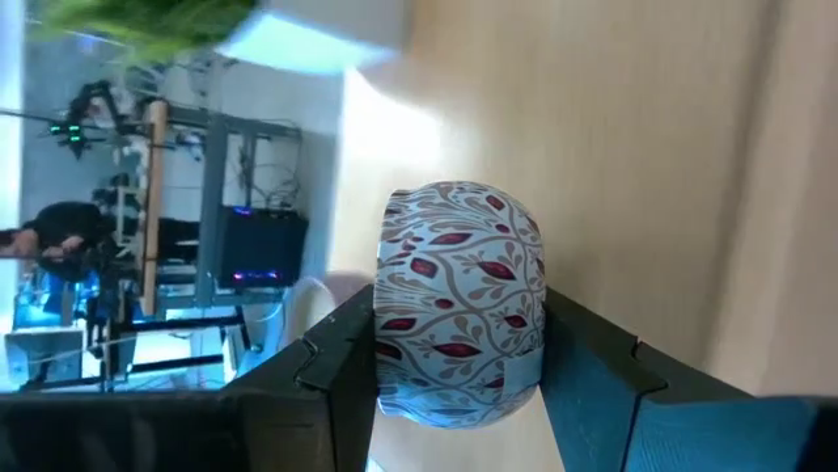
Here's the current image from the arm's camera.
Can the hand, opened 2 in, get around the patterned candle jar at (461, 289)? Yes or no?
Yes.
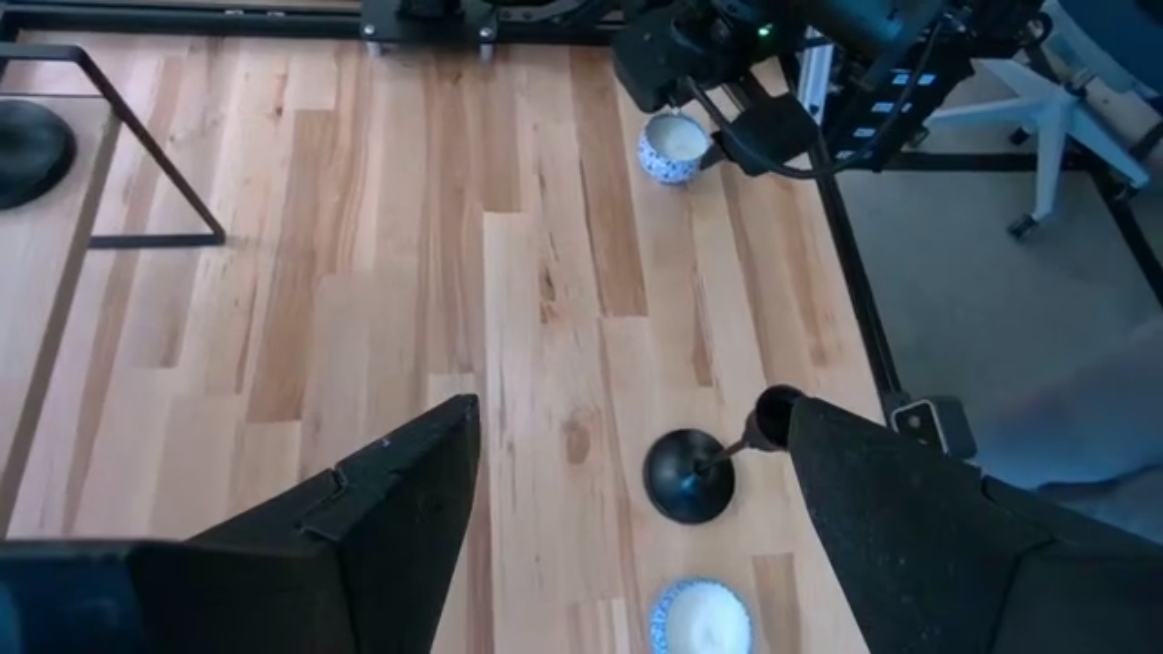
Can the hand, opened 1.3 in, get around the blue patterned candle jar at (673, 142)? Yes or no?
No.
